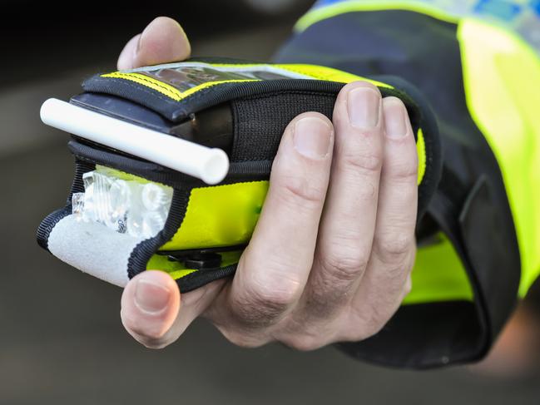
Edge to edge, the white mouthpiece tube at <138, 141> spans 1.0 cm.
